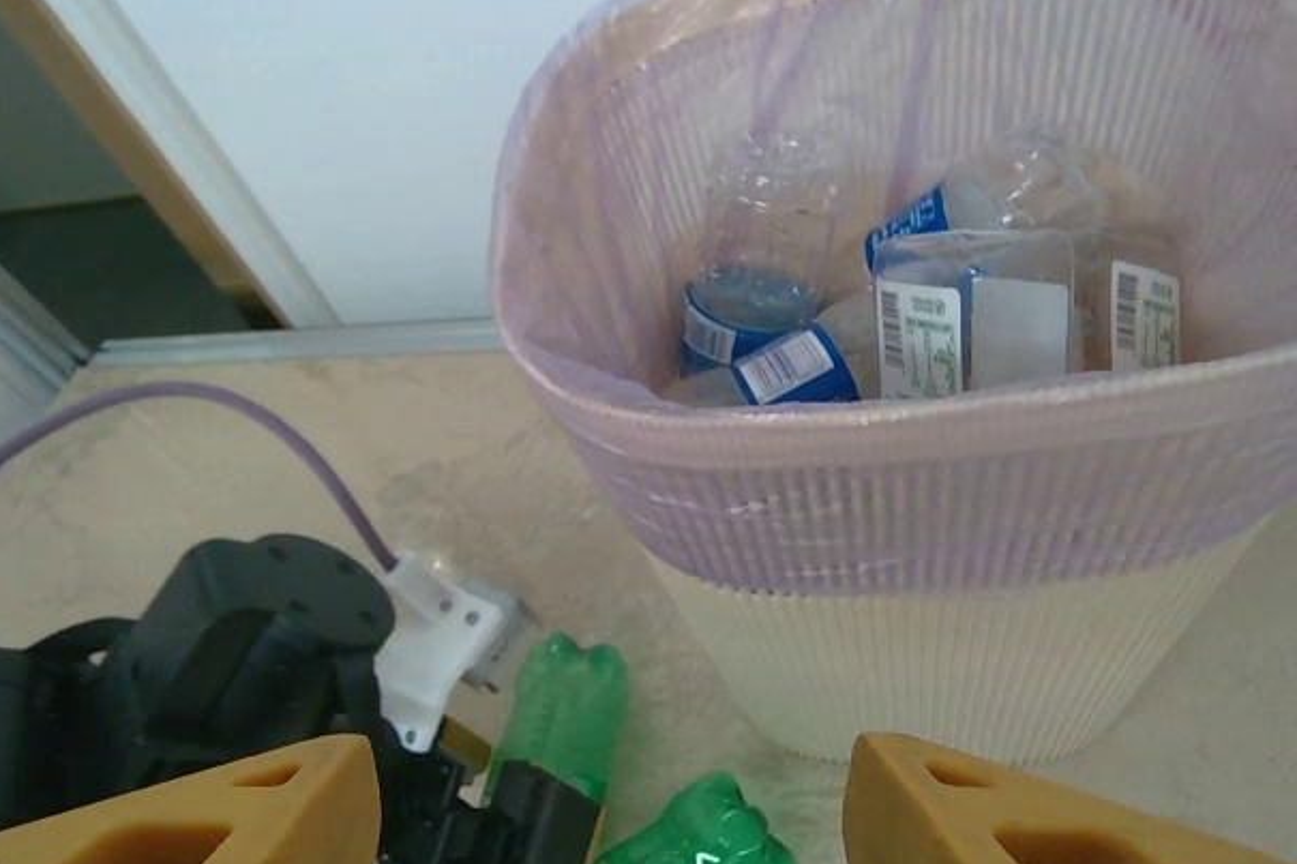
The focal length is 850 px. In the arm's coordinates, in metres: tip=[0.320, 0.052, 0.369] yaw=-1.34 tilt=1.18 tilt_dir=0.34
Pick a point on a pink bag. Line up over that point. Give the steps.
Pink bag: at (633, 196)
Spot straight below the gripper: below the picture
Gap right in the picture ≈ -0.022 m
Gap up in the picture ≈ 0.302 m
Picture right, in the arm's axes = (cos(yaw), sin(yaw)) = (cos(-1.34), sin(-1.34)) = (0.229, -0.973)
Picture up, in the arm's axes = (-sin(yaw), cos(yaw)) = (0.973, 0.229)
Move = gap right × picture right + gap up × picture up = -0.022 × (0.229, -0.973) + 0.302 × (0.973, 0.229) = (0.289, 0.091) m
Goal = tip + move = (0.320, 0.052) + (0.289, 0.091) = (0.609, 0.143) m
Distance to move = √(0.289² + 0.091²) = 0.303 m
Lined up already (within 0.02 m)? 0.303 ≥ 0.02, so no
